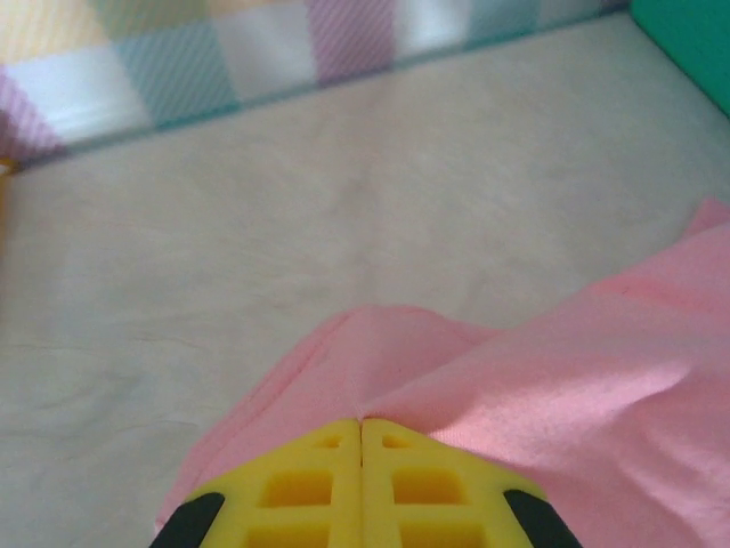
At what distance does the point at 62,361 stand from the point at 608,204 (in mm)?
440

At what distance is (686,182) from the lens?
1.240 ft

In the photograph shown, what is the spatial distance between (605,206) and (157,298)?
14.44 inches

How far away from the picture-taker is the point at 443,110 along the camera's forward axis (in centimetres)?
43.4

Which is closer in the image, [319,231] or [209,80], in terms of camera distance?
[319,231]

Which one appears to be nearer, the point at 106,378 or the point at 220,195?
the point at 106,378

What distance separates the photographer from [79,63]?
386mm

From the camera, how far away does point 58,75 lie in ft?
1.27

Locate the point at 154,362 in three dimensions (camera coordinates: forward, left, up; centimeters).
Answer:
(31.5, 14.4, -6.1)

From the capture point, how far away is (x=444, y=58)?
47.9 centimetres

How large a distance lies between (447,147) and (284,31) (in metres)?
0.19

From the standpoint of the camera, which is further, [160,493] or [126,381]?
[126,381]

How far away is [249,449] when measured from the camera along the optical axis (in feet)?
0.91

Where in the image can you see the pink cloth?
(570,378)

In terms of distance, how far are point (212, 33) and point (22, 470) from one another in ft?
1.23

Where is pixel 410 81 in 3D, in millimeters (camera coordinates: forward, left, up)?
(457, -53, 199)

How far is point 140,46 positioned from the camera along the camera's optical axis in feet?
1.28

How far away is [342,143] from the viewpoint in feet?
1.37
